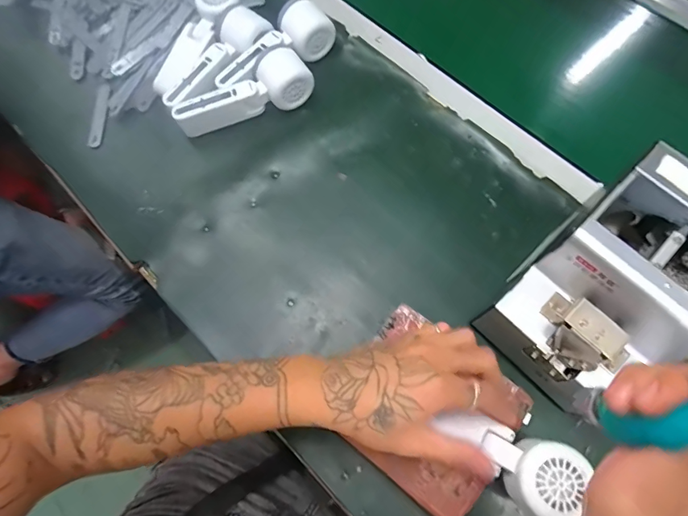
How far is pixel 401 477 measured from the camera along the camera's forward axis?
1.140 ft

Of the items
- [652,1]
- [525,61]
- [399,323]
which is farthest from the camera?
[525,61]

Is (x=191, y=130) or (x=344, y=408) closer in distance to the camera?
(x=344, y=408)

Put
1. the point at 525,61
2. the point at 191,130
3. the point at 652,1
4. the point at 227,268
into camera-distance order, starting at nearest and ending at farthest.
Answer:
the point at 227,268 < the point at 191,130 < the point at 652,1 < the point at 525,61

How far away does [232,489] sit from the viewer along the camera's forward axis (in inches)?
18.64

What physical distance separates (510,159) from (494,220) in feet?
0.260

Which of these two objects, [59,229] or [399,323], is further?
[59,229]

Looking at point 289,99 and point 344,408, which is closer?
point 344,408

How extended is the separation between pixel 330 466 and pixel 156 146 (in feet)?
1.409

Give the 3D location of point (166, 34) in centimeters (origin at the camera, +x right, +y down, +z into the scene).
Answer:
(-23.6, -29.9, 55.2)

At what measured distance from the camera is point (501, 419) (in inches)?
13.01

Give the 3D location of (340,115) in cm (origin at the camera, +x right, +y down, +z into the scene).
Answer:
(-0.4, -18.0, 52.2)

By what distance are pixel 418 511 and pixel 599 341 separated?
0.216 metres

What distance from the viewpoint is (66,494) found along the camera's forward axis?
66.1cm

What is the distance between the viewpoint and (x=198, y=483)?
1.618 ft

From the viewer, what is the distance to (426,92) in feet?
1.738

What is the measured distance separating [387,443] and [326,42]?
1.569ft

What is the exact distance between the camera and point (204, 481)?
494 millimetres

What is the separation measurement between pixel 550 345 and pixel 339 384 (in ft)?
0.598

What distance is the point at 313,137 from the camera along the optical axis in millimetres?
509

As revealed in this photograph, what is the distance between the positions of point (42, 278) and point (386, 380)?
73.7cm

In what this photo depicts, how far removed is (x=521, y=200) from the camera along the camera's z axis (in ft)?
1.556

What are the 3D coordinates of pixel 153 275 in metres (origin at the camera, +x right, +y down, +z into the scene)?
(-0.206, 0.019, 0.449)
